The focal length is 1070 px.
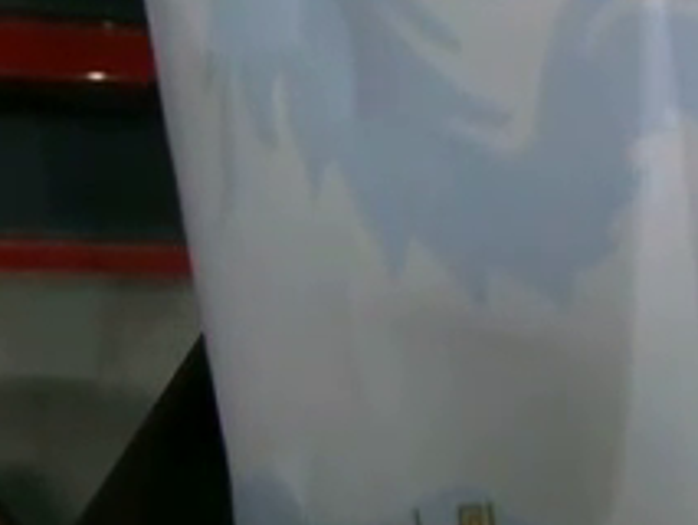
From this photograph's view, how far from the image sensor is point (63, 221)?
42.20 inches

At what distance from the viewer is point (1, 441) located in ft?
3.667

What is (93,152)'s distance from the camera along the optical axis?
1.077 meters

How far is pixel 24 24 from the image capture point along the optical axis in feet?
2.266

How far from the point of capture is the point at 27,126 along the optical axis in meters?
1.074

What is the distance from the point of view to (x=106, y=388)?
1.128m

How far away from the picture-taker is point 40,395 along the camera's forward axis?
44.21 inches
